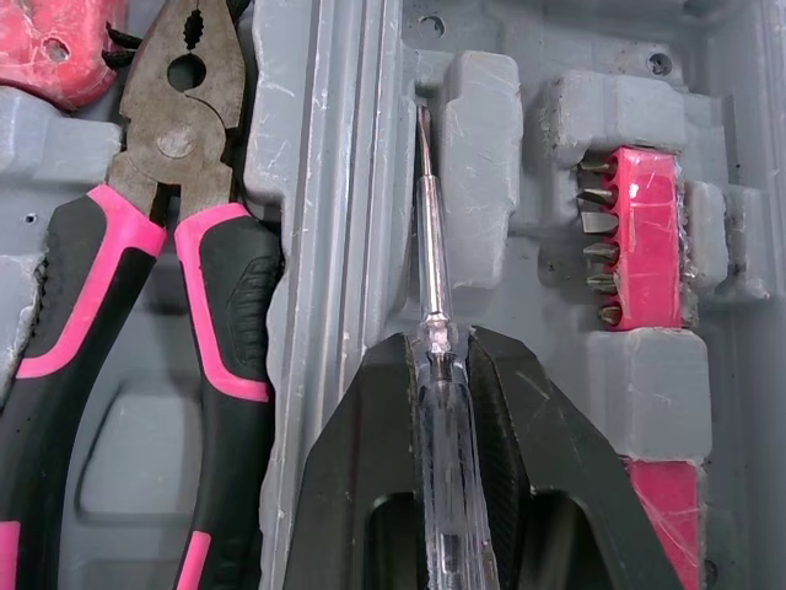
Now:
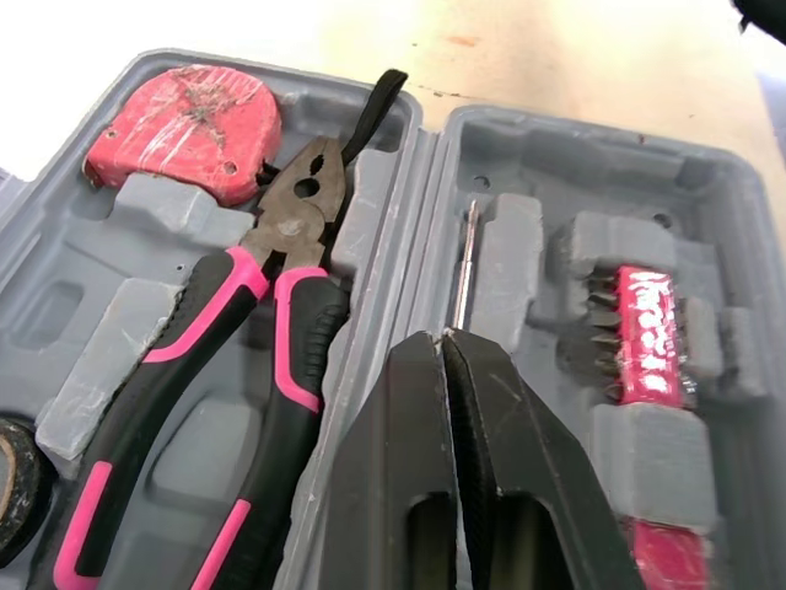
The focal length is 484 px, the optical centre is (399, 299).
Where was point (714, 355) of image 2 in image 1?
[720, 258]
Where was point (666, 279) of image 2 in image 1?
[671, 162]
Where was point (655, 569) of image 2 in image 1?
[650, 506]
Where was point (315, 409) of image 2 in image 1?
[264, 399]
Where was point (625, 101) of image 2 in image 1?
out of view
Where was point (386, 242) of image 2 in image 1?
[317, 154]
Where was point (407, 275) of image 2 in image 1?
[352, 201]
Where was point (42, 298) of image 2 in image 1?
out of view
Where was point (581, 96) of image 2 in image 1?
out of view
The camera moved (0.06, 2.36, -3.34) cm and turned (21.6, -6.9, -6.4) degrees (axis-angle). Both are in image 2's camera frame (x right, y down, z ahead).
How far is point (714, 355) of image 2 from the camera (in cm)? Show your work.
In image 1: (720, 258)
Lens distortion: small
Without the rotation = (720, 258) rotated by (-21.6, 6.9, 6.4) degrees = (827, 497)
Disparity in y = 497 − 355 = 142 px
Pixels from centre = 497 − 299 = 198 px
Depth = (focal length × move down − pixels from centre × move ahead) / disparity = (484 × 2.36 − 198 × (-3.34)) / 142 = (1142.24 − (-661.32)) / 142 = 1803.56 / 142 = 12.7 cm
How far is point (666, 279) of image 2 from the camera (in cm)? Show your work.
In image 1: (671, 162)
Lens distortion: small
Without the rotation = (671, 162) rotated by (-21.6, 6.9, 6.4) degrees = (750, 381)
Disparity in y = 381 − 279 = 102 px
Pixels from centre = 381 − 299 = 82 px
Depth = (focal length × move down − pixels from centre × move ahead) / disparity = (484 × 2.36 − 82 × (-3.34)) / 102 = (1142.24 − (-273.88)) / 102 = 1416.12 / 102 = 13.9 cm
